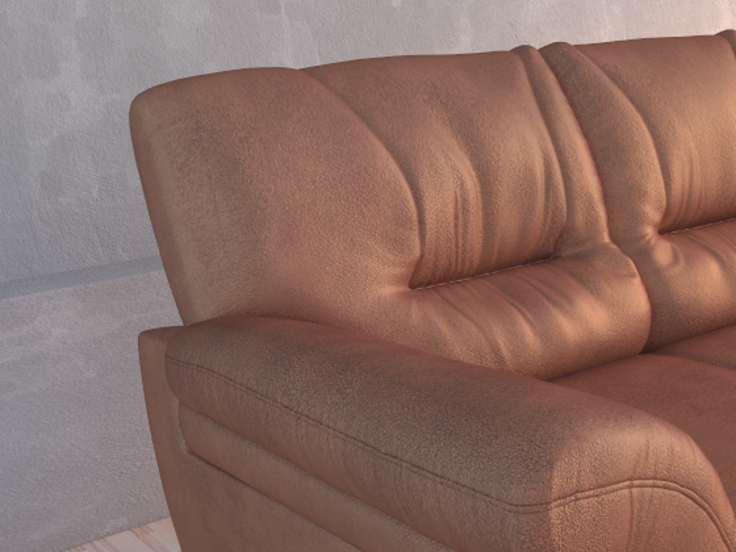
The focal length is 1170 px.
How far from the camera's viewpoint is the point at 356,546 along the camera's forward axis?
1.30 metres

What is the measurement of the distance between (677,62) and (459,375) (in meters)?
1.19

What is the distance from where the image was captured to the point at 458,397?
44.8 inches

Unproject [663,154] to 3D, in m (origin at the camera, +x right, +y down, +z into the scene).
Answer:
(0.53, -0.22, 2.04)

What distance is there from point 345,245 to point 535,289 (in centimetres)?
34

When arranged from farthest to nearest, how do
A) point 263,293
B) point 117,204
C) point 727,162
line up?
point 117,204
point 727,162
point 263,293

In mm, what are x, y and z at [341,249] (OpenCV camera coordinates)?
(-38, -39, 1690)

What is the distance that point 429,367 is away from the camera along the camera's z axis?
4.07ft

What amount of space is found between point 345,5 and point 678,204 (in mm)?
1122

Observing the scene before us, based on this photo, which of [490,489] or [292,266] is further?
[292,266]

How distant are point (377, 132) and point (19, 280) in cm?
106

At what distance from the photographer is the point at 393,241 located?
68.3 inches

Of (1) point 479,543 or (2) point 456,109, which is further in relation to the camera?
(2) point 456,109

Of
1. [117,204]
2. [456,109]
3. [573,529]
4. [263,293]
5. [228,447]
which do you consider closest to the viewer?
[573,529]

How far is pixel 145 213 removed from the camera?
8.66ft

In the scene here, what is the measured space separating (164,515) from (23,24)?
1.07m

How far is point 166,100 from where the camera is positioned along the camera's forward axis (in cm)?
169

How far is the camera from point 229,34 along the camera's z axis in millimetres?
2685

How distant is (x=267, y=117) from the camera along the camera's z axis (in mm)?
1691

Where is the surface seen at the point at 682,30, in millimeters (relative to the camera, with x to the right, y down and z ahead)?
(969, -756, 3495)

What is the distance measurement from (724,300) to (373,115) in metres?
0.71

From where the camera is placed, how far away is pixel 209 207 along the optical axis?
5.39ft

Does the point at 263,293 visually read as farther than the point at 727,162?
No
